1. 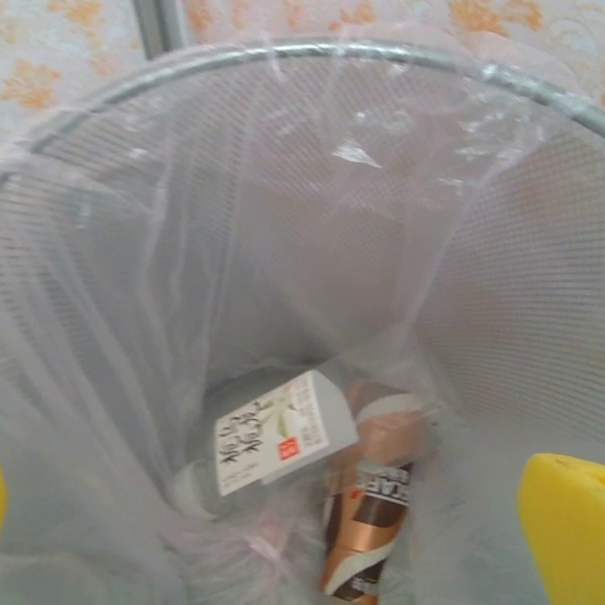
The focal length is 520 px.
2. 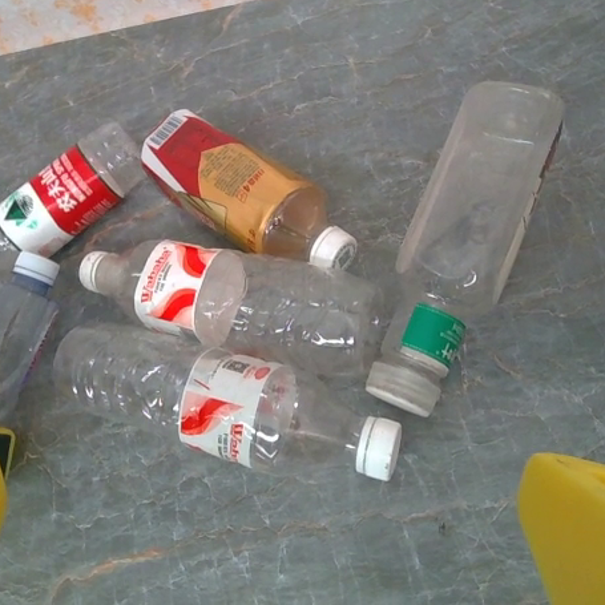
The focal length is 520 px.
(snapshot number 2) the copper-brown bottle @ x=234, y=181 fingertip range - 28.2 centimeters
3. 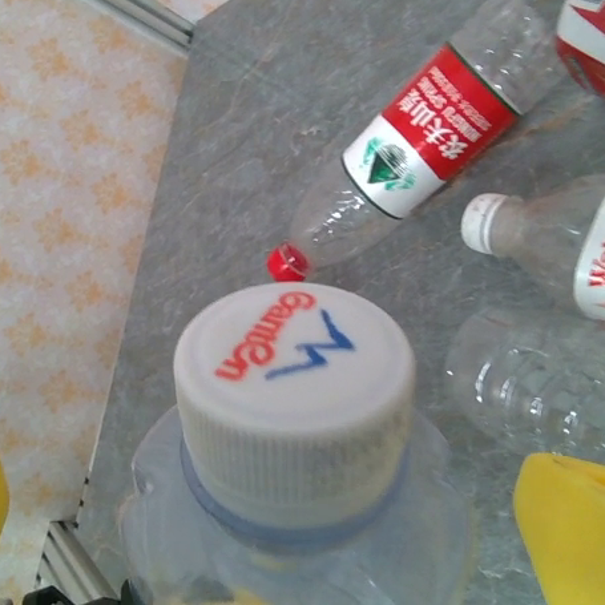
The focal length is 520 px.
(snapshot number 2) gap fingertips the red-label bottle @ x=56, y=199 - 37.3 centimeters
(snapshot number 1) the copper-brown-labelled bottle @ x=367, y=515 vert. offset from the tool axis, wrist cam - Down 19.7 centimeters
